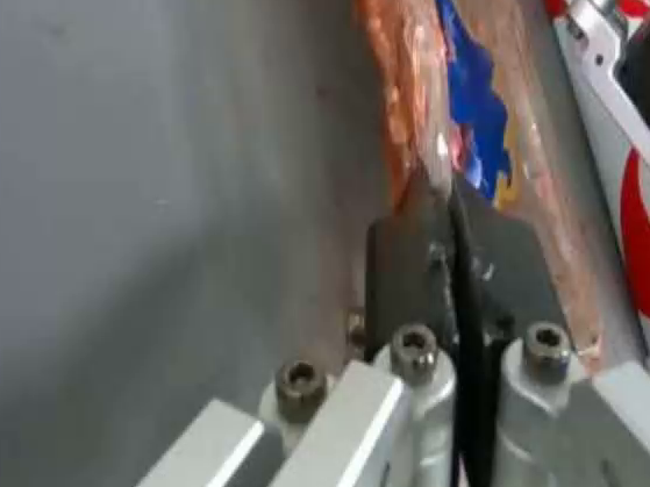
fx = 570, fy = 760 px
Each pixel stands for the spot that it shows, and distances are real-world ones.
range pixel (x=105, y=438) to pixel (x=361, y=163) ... 92 mm.
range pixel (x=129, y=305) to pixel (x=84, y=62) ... 34 mm.
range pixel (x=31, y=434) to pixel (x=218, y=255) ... 41 mm.
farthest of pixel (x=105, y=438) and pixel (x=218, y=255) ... Pixel (x=218, y=255).
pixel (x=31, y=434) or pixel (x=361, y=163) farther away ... Pixel (x=361, y=163).
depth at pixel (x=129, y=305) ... 100 mm.
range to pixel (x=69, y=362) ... 91 mm.
